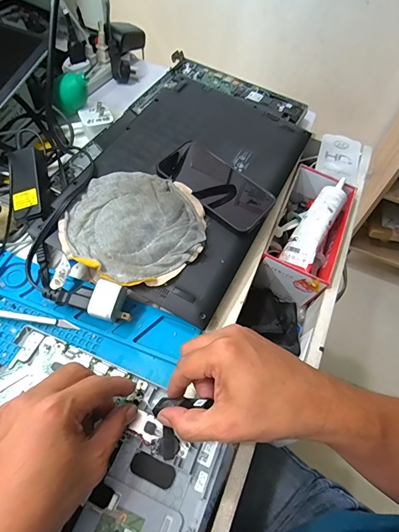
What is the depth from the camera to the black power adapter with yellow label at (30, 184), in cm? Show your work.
Edge pixels: (23, 148), (35, 218)
True size across the view ≈ 8.8 cm
Apparent size = √((35 − 23)² + (218 − 148)²) = 71 px
Focal length ≈ 350 px
Depth = focal length × true size ÷ apparent size = 350 × 8.8 ÷ 71 = 43.4 cm
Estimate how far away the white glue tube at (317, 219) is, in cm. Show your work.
Edge pixels: (341, 178), (296, 266)
True size across the view ≈ 13.7 cm
Apparent size = √((341 − 296)² + (266 − 178)²) = 99 px
Depth = focal length × true size ÷ apparent size = 350 × 13.7 ÷ 99 = 48.4 cm
